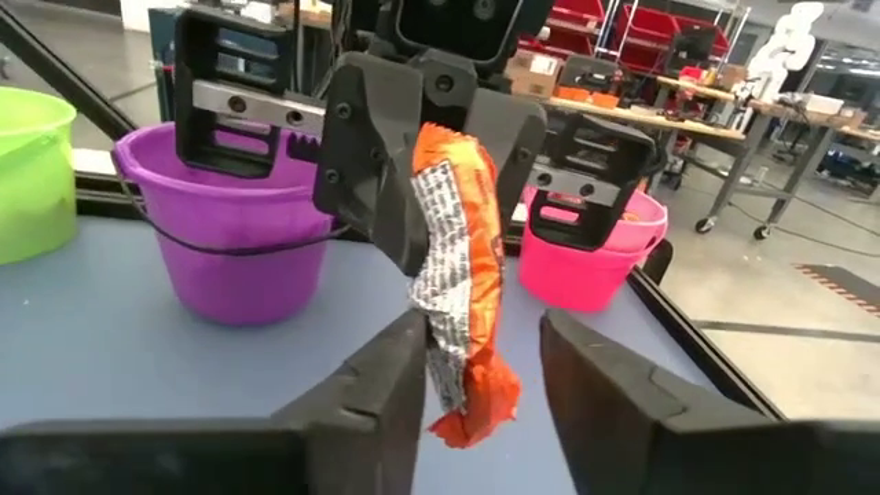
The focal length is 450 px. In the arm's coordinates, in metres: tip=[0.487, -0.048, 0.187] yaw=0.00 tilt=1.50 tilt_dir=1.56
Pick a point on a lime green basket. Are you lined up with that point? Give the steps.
Lime green basket: pixel (37, 190)
Where the gripper would land if it went straight down: (485, 325)
Offset right in the image ~ -0.335 m
Offset up in the image ~ 0.262 m
Image right, in the arm's axes = (cos(yaw), sin(yaw)) = (cos(0.00), sin(0.00)) = (1.000, 0.000)
Image up, in the arm's axes = (-sin(yaw), cos(yaw)) = (0.000, 1.000)
Move = offset right * image right + offset up * image up = -0.335 * (1.000, 0.000) + 0.262 * (0.000, 1.000) = (-0.335, 0.262) m
New position = tip + move = (0.487, -0.048) + (-0.335, 0.262) = (0.152, 0.214) m
Distance to move = sqrt((-0.335)**2 + 0.262**2) = 0.425 m
Lined up (within 0.02 m)? 0.425 >= 0.02, so no
